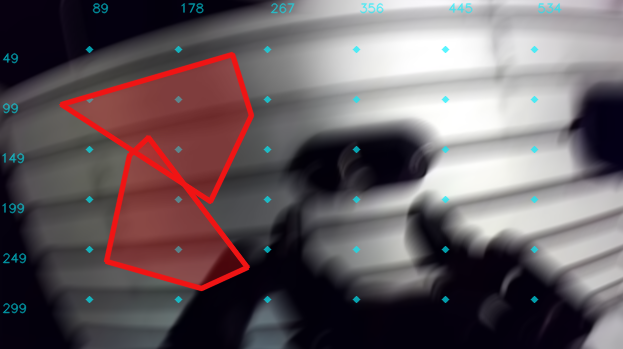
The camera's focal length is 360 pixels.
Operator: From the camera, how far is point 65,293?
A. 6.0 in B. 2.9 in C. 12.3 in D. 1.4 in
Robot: C
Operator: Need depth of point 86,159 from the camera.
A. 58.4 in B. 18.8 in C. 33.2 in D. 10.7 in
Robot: D
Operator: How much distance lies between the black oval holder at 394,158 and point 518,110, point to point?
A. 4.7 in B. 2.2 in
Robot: A
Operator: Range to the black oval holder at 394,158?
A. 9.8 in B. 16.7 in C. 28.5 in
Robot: A
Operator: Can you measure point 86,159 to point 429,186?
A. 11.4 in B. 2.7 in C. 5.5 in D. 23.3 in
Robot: A
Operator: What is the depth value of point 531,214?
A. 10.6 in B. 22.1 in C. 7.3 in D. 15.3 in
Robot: A
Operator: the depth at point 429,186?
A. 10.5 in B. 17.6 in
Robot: A
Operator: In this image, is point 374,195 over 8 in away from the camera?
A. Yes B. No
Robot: A
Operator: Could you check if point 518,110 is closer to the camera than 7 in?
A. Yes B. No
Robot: B
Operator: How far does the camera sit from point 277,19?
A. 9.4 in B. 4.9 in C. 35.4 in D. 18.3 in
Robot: A
